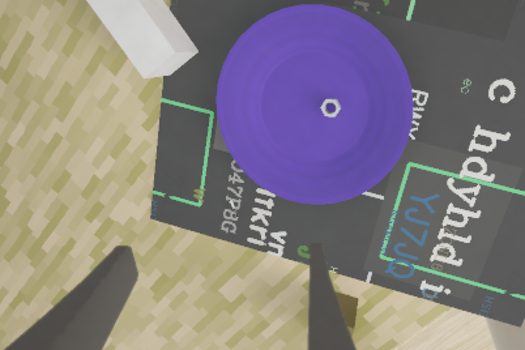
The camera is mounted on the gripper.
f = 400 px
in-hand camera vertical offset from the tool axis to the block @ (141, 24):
3.9 cm up
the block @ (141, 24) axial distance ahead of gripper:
26.2 cm
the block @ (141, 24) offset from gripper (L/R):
12.1 cm left
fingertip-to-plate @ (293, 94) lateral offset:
0.9 cm right
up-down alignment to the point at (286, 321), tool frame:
28.6 cm down
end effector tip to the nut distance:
25.8 cm
